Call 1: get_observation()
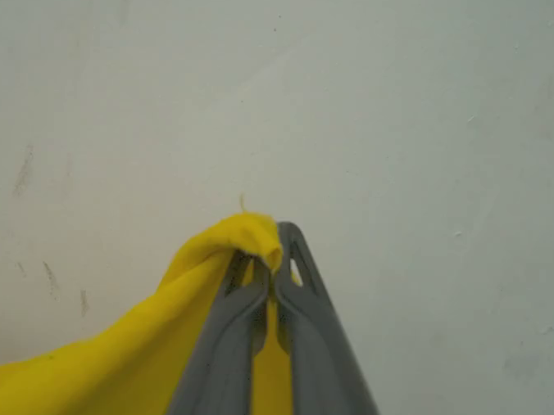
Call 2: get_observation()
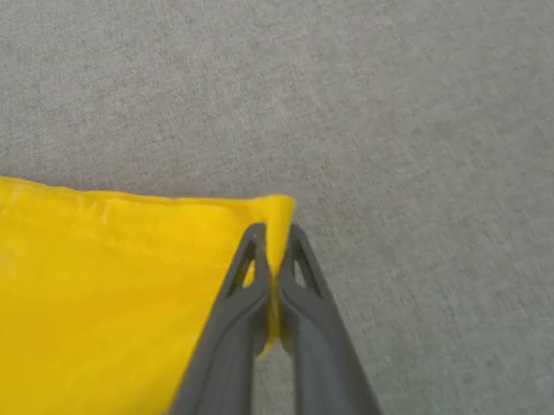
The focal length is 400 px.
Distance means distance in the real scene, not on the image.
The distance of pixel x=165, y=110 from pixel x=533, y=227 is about 17 centimeters.
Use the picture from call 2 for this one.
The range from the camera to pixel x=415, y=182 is 17 centimeters.
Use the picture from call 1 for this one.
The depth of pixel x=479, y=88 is 19 centimeters.
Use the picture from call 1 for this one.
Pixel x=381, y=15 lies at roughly 18 centimeters from the camera.
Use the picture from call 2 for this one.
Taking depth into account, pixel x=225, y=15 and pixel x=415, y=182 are 13 centimeters apart.
